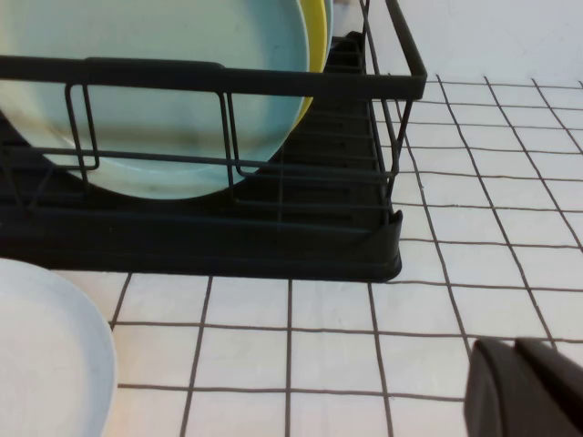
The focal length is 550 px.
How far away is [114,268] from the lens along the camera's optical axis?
1.205 feet

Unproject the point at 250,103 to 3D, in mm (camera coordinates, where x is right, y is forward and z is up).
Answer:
(-23, 369, 82)

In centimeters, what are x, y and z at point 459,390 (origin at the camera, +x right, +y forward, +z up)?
(10.0, 31.5, -9.4)

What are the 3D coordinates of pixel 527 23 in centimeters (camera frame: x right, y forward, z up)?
(26.0, 59.2, 21.6)

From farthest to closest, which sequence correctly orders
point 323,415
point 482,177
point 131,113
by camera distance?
point 482,177, point 131,113, point 323,415

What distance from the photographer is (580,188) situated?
46.9 centimetres

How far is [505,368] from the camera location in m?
0.097

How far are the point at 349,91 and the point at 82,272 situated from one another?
0.210m

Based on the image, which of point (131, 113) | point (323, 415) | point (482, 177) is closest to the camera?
point (323, 415)

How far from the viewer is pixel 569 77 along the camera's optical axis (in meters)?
0.633

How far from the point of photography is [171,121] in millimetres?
380

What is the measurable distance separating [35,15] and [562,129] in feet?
1.552

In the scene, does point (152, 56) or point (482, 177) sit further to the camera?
point (482, 177)

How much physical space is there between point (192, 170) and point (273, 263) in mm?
96

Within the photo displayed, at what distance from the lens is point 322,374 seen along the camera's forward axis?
317 mm

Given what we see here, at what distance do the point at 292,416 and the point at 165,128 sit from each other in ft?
0.687

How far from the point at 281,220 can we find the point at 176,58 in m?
0.126

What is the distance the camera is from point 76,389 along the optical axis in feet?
0.980

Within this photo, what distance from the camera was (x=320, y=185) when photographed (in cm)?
42.7

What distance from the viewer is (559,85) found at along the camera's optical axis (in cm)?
61.8

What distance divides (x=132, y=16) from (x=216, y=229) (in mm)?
145

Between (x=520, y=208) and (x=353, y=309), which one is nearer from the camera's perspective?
(x=353, y=309)

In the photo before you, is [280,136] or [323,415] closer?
[323,415]
